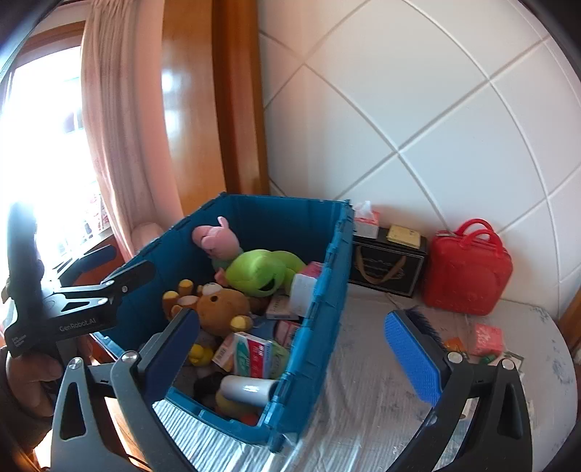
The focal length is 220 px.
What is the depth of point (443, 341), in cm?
48.5
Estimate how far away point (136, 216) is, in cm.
121.2
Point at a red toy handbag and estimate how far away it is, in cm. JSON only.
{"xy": [468, 271], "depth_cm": 47.6}
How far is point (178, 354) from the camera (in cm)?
8.3
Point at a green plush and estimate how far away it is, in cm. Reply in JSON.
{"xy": [257, 272], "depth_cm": 44.3}
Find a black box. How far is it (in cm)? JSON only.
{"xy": [392, 268], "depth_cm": 63.8}
